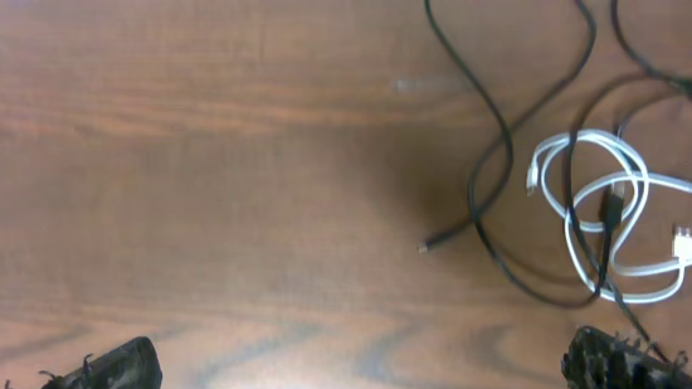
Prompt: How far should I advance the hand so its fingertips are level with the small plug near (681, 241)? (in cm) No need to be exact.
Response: That'd be 24 cm.

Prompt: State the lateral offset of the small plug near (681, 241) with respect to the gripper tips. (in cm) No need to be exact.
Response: Roughly 28 cm to the right for the small plug near (681, 241).

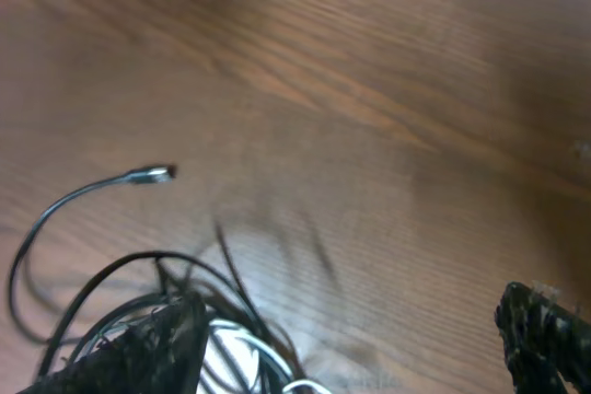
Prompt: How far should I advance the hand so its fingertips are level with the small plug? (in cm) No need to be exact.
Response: That'd be 20 cm.

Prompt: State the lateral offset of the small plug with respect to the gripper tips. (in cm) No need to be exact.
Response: Roughly 16 cm to the left for the small plug.

